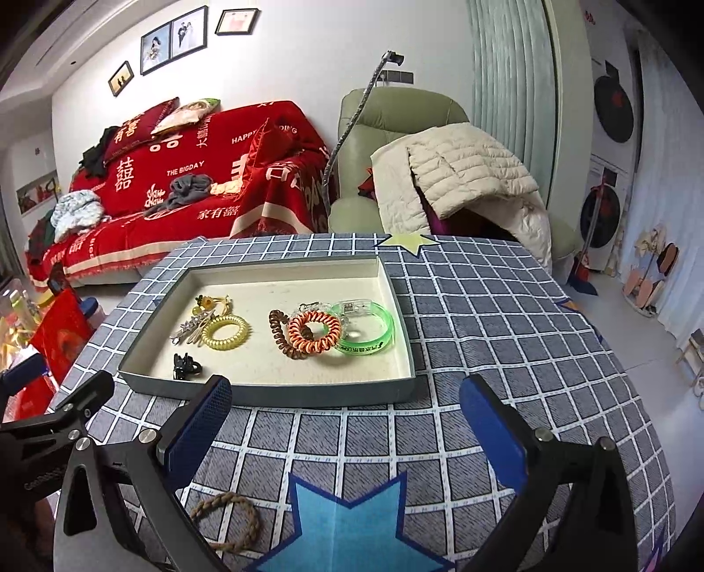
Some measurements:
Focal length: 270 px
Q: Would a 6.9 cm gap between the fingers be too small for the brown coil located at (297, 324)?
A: No.
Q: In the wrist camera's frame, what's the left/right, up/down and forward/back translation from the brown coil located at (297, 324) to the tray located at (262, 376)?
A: Left by 3.2 cm, then down by 4.9 cm, then back by 1.5 cm.
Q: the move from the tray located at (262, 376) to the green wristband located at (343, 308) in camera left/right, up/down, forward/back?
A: Right by 7.6 cm, then up by 6.3 cm, then forward by 5.9 cm.
